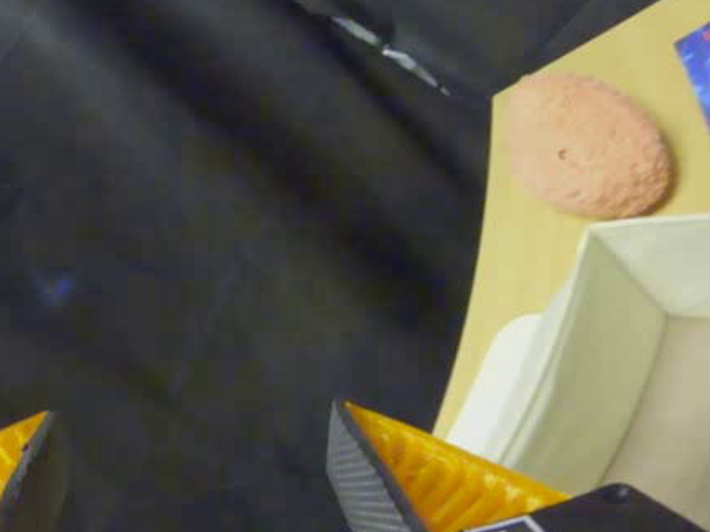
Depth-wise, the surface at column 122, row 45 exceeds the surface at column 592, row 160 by 10 centimetres.
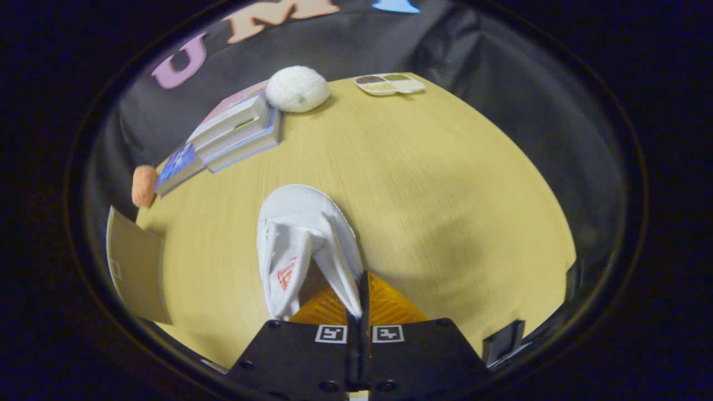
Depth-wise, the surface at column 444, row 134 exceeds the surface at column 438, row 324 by 21 centimetres.
